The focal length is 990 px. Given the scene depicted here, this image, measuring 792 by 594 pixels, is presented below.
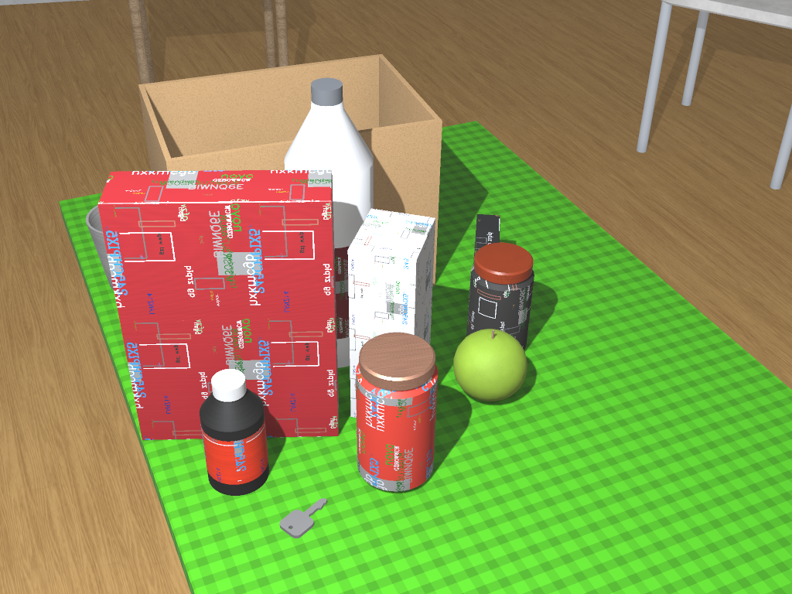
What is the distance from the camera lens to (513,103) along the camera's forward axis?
3068 millimetres

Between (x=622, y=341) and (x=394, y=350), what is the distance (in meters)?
0.355

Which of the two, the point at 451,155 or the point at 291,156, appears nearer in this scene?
the point at 291,156

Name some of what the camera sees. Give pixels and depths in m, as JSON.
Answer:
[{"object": "bottle", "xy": [234, 435], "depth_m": 0.878}, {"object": "box", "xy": [226, 293], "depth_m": 0.880}]

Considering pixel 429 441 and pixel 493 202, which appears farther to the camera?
pixel 493 202

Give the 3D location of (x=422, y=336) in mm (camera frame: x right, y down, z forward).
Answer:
(26, 39, 976)

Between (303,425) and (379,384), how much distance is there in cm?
15.5

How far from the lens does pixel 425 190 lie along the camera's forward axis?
1121 millimetres

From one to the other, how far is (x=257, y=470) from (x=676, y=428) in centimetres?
42.4

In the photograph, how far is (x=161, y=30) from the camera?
353.1 centimetres

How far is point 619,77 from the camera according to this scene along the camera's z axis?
10.630 feet

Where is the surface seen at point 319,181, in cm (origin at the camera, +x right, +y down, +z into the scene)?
(-6.7, -10.1, 85.7)

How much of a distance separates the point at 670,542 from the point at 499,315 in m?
0.292

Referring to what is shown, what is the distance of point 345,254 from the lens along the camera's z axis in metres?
0.992

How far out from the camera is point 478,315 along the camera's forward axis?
1.059 meters

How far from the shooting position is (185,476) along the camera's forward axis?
3.086 feet

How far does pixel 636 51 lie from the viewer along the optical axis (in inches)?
134.97

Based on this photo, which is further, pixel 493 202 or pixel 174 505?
pixel 493 202
